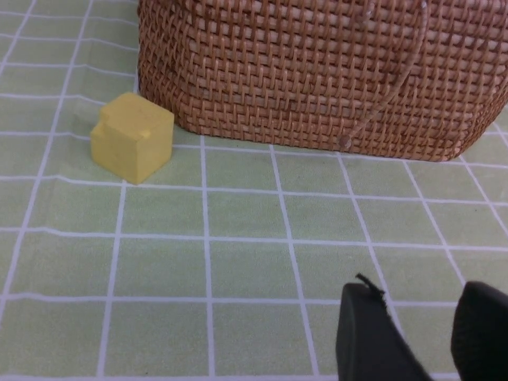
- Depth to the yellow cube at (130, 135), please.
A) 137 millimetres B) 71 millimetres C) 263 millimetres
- C) 263 millimetres
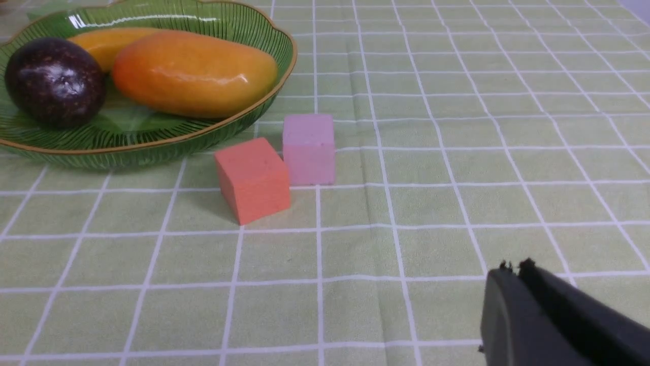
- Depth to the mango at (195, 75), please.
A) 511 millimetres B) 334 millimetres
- B) 334 millimetres
